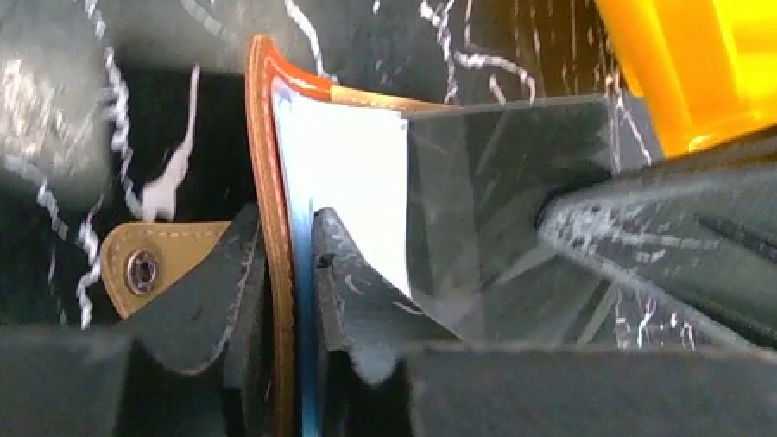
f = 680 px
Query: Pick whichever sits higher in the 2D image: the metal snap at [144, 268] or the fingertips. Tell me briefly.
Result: The fingertips are higher in the 2D image.
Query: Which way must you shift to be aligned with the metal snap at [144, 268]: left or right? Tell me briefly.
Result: That's left.
